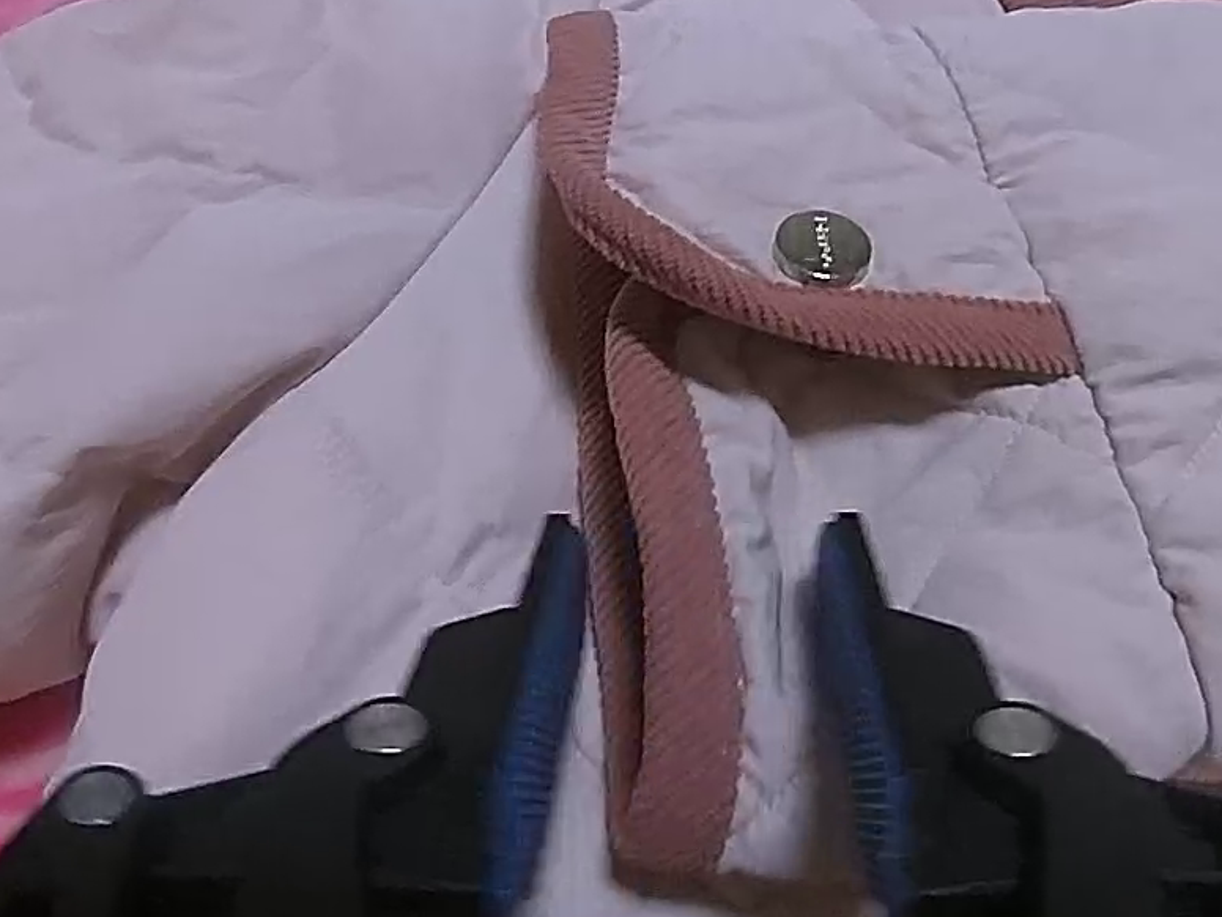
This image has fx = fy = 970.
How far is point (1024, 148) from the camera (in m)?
0.161
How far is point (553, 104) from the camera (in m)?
0.154
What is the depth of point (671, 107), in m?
0.157
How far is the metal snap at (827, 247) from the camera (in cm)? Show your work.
Physical span ≈ 1.5 cm
Edges: (772, 244), (872, 251)
Span in the image = sqrt((872 - 772)^2 + (251 - 244)^2) = 100 px
Distance from the camera = focal length * physical span / span in the image = 970 * 1.5 / 100 = 14.6 cm
